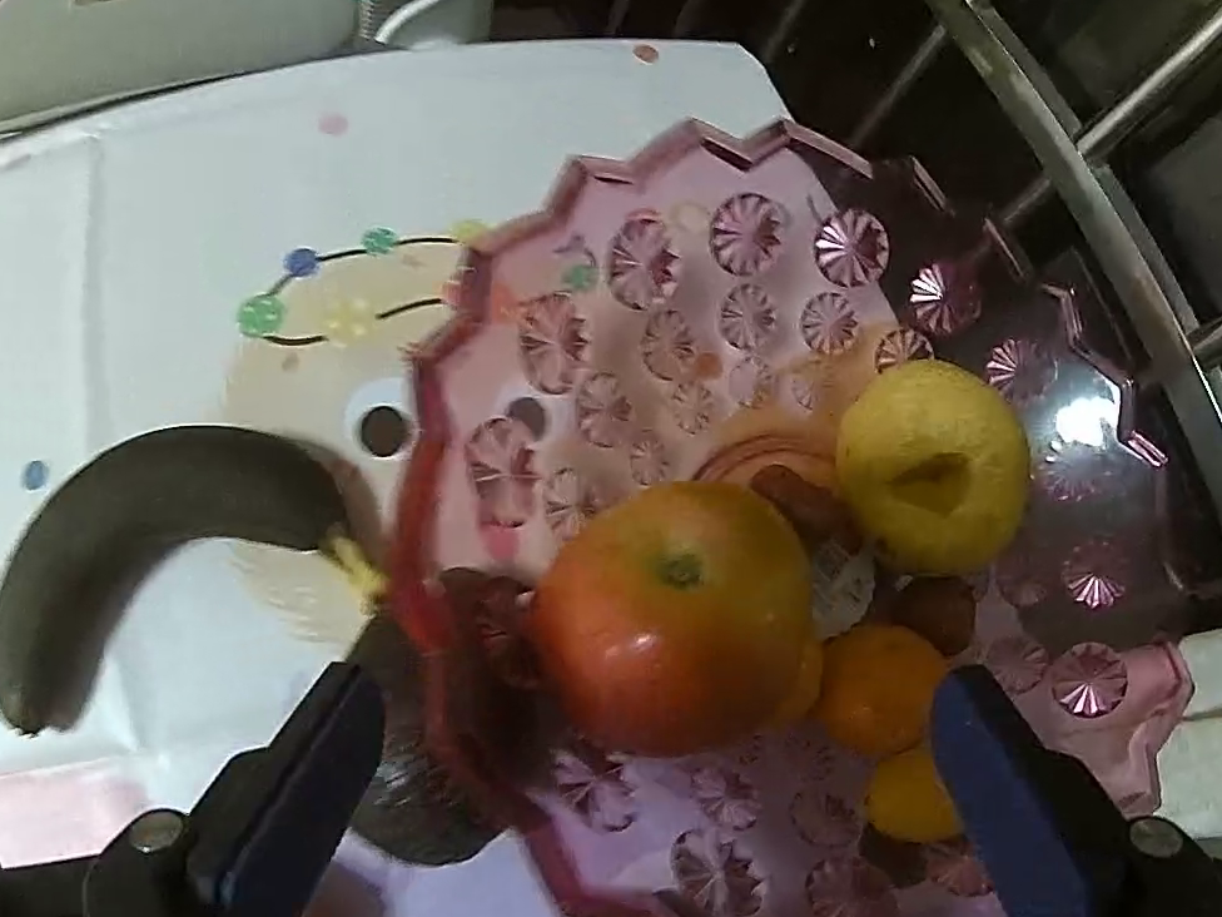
Operator: The red apple less wide than 2 inches?
Robot: Nope.
Operator: How far does the orange at (878, 684) lie from the point of view of this shot? A rough figure will do.
Robot: 9 inches.
Operator: Say the depth of the red apple. A rough figure will do.
Robot: 6 inches.
